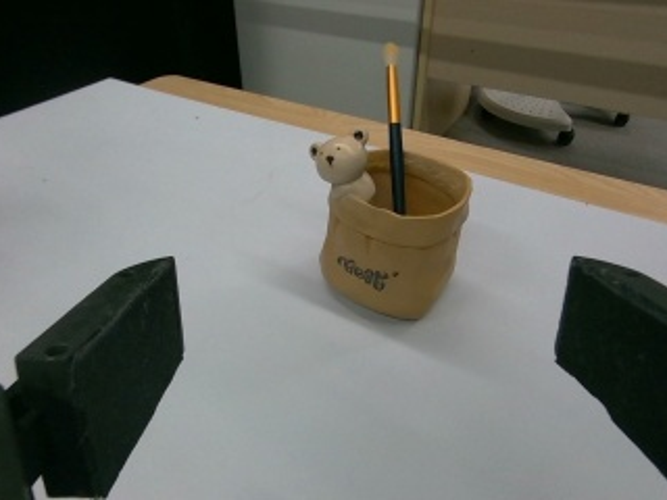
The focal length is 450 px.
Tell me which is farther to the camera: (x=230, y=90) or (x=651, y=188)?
(x=230, y=90)

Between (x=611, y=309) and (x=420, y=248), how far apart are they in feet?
0.51

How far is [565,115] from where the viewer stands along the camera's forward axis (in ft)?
5.71

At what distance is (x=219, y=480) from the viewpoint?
20.0 cm

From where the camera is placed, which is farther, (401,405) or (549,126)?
(549,126)

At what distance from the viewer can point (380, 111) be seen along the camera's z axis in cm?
157.8

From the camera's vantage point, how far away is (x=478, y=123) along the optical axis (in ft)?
6.29

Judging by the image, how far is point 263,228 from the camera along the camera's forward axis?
347mm

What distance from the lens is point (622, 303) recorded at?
0.268 feet

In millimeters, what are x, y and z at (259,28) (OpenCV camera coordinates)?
(-262, -788, 1597)

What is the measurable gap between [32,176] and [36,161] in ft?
0.10

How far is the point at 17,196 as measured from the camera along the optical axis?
38.7 cm

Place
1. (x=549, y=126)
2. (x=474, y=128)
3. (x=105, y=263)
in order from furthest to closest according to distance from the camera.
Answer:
(x=474, y=128)
(x=549, y=126)
(x=105, y=263)

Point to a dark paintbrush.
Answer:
[392,126]

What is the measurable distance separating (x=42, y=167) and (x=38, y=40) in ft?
2.83

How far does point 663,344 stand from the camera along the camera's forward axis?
0.07 metres

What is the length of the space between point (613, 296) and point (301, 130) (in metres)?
0.43

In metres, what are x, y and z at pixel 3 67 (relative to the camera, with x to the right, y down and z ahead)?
(-0.746, -0.412, 1.006)
